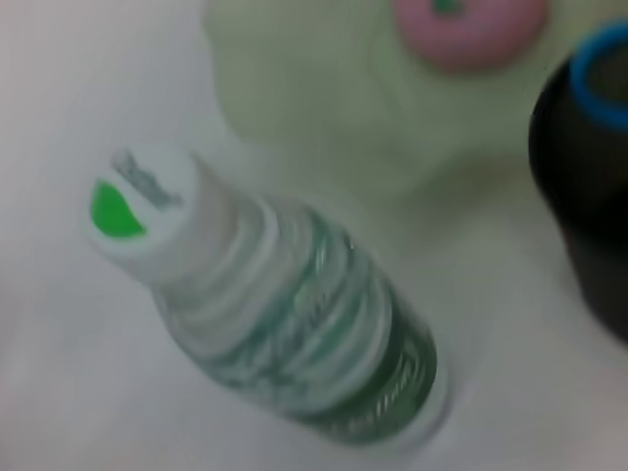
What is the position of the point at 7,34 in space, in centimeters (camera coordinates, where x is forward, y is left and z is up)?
(55.2, 19.6, 12.9)

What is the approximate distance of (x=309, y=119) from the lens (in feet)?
1.280

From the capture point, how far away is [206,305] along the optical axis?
0.732 feet

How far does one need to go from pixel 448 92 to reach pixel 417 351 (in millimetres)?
143

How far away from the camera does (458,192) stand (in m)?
0.367

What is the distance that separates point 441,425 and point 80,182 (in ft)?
0.811

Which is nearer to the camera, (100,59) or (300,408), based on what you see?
(300,408)

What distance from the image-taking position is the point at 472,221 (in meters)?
0.360

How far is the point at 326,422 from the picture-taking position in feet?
0.888

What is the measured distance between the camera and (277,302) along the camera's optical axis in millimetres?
228

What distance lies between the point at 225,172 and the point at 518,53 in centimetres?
15.5

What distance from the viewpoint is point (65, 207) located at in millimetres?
462

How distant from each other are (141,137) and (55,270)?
84mm

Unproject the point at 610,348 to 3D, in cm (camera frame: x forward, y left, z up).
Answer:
(31.4, -11.0, -4.2)

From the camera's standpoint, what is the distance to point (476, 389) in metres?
0.327

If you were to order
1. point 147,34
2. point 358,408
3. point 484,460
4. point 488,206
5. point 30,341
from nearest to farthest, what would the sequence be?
point 358,408, point 484,460, point 488,206, point 30,341, point 147,34

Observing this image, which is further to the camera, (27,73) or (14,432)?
(27,73)

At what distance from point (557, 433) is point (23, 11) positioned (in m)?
0.431

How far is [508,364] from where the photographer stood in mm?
326

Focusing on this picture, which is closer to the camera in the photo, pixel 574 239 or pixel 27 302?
pixel 574 239

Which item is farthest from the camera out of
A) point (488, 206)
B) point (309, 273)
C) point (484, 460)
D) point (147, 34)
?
point (147, 34)

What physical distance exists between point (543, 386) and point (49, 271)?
0.260 metres

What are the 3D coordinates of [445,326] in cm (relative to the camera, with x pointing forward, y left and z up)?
(34.3, -5.3, -3.7)
